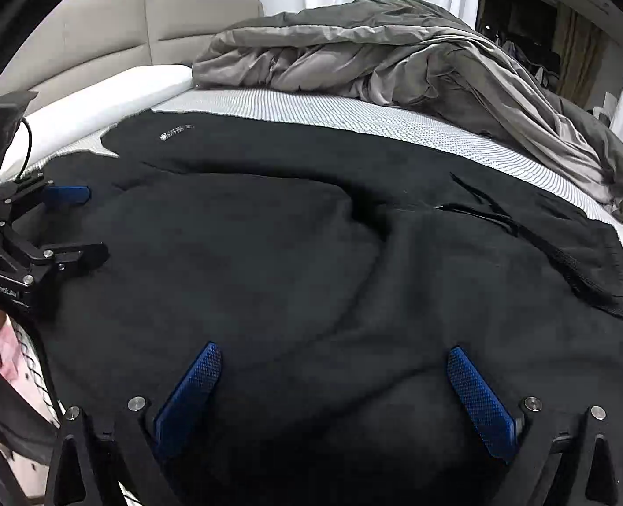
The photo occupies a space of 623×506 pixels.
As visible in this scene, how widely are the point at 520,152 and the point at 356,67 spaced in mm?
450

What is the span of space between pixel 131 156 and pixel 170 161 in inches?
3.53

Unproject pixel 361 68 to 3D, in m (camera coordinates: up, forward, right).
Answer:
(0.455, 0.540, 0.112)

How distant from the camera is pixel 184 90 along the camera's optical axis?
70.8 centimetres

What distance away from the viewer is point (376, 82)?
557 mm

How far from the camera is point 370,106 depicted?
0.56m

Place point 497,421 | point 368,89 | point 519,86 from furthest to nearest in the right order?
1. point 368,89
2. point 519,86
3. point 497,421

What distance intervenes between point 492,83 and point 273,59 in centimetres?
53.3

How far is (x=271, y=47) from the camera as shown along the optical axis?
0.54 m

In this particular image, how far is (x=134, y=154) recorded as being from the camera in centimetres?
30.1

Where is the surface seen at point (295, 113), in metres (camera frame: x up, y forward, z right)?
(0.272, 0.475, -0.035)

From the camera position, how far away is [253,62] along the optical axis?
0.57 m

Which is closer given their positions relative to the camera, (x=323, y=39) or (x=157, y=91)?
(x=323, y=39)

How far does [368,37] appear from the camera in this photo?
45.1cm

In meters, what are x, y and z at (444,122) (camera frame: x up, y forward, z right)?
(0.326, 0.546, 0.318)

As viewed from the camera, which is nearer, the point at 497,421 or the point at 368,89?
the point at 497,421

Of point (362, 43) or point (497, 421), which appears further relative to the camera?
point (362, 43)

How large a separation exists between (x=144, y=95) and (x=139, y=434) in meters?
0.90

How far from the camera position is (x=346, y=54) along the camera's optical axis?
513 mm

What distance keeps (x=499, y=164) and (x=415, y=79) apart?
31.3cm

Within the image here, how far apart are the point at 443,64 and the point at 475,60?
0.277 ft

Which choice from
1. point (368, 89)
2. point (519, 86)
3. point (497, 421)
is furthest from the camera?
point (368, 89)

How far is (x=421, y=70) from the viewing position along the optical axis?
50.0cm
